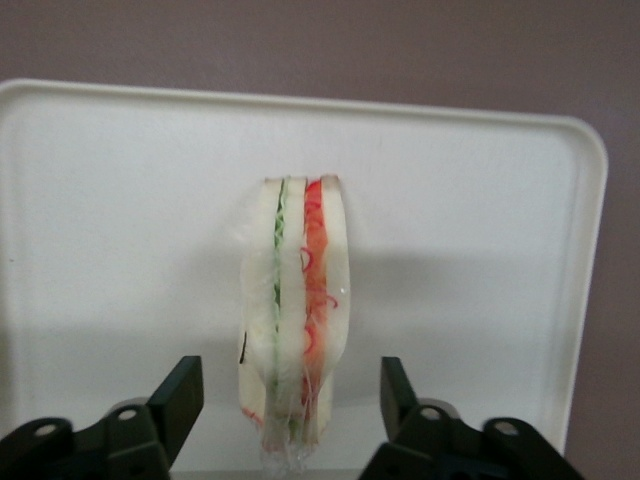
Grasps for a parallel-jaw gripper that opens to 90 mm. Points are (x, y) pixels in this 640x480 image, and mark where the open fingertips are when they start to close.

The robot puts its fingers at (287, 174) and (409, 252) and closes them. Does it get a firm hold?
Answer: No

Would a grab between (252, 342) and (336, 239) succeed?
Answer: No

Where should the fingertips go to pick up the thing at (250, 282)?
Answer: [[223, 312], [362, 316]]

